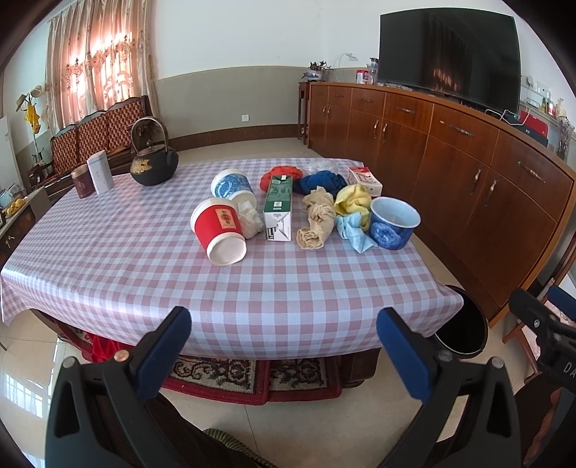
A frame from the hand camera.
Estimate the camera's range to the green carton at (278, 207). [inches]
Approximately 12.1 in.
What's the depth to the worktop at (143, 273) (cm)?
Approximately 28.2 cm.
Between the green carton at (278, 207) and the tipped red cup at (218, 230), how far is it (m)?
Approximately 0.090 m.
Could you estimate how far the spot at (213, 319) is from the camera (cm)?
Approximately 23.9 cm.
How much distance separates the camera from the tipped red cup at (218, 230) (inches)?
Approximately 10.6 in.
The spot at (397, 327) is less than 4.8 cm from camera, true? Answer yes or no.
No.
